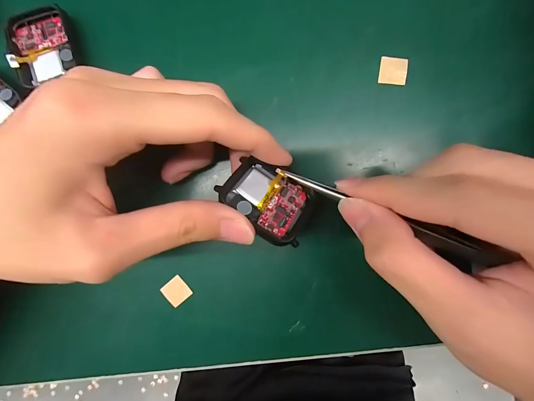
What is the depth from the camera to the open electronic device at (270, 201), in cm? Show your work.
Opposite edges: (214, 187), (298, 244)
Actual size across the view: about 5.4 cm
Apparent size = sqrt((298 - 214)^2 + (244 - 187)^2) = 102 px
Focal length: about 250 px
Depth = focal length * actual size / apparent size = 250 * 5.4 / 102 = 13.2 cm
